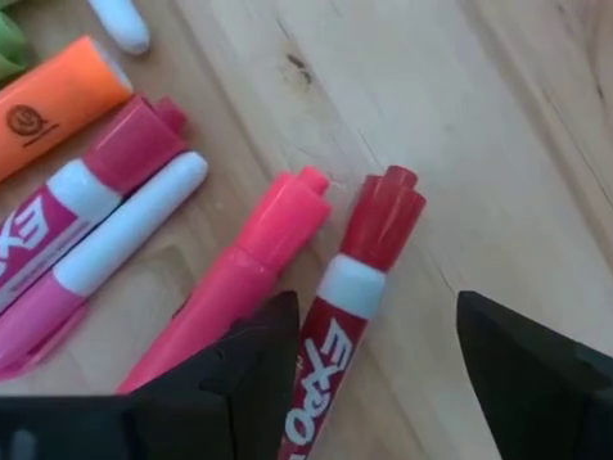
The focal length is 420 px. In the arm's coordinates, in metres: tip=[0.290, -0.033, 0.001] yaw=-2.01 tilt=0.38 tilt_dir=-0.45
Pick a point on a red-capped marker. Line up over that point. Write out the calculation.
Red-capped marker: pixel (390, 207)
Where the gripper would land: (377, 302)
Gap right in the picture ≈ 0.002 m
Gap up in the picture ≈ 0.025 m
Picture right, in the arm's axes = (cos(yaw), sin(yaw)) = (cos(-2.01), sin(-2.01)) = (-0.425, -0.905)
Picture up, in the arm's axes = (-sin(yaw), cos(yaw)) = (0.905, -0.425)
Move = gap right * picture right + gap up * picture up = 0.002 * (-0.425, -0.905) + 0.025 * (0.905, -0.425) = (0.022, -0.012) m
New position = tip + move = (0.290, -0.033) + (0.022, -0.012) = (0.312, -0.045) m
Length of the move = sqrt(0.022^2 + (-0.012)^2) = 0.025 m
Already lined up (within 0.02 m)? 0.025 >= 0.02, so no
